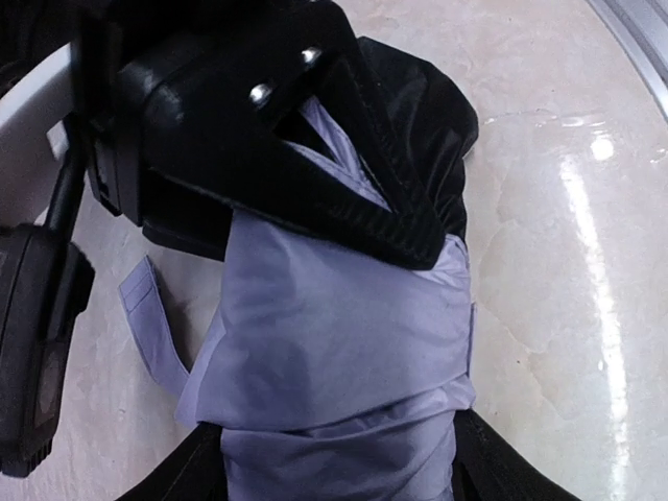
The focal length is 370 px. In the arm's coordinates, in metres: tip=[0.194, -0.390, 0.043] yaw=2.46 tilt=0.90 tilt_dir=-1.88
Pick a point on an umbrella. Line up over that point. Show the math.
Umbrella: at (334, 344)
Where the gripper would land: (339, 433)
Offset right in the image ≈ 0.007 m
Offset up in the image ≈ 0.023 m
Image right, in the arm's axes = (cos(yaw), sin(yaw)) = (cos(2.46), sin(2.46)) = (-0.777, 0.630)
Image up, in the arm's axes = (-sin(yaw), cos(yaw)) = (-0.630, -0.777)
Move = offset right * image right + offset up * image up = 0.007 * (-0.777, 0.630) + 0.023 * (-0.630, -0.777) = (-0.020, -0.013) m
Goal = tip + move = (0.194, -0.390) + (-0.020, -0.013) = (0.174, -0.403) m
Length of the move = sqrt((-0.020)^2 + (-0.013)^2) = 0.024 m
Lined up already (within 0.02 m)? 0.024 >= 0.02, so no
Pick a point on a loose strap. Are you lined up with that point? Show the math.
Loose strap: at (146, 324)
Where the gripper would land: (339, 433)
Offset right in the image ≈ -0.130 m
Offset up in the image ≈ 0.043 m
Image right, in the arm's axes = (cos(yaw), sin(yaw)) = (cos(2.46), sin(2.46)) = (-0.777, 0.630)
Image up, in the arm's axes = (-sin(yaw), cos(yaw)) = (-0.630, -0.777)
Move = offset right * image right + offset up * image up = -0.130 * (-0.777, 0.630) + 0.043 * (-0.630, -0.777) = (0.074, -0.115) m
Goal = tip + move = (0.194, -0.390) + (0.074, -0.115) = (0.268, -0.505) m
Length of the move = sqrt(0.074^2 + (-0.115)^2) = 0.137 m
Lined up (within 0.02 m)? 0.137 >= 0.02, so no
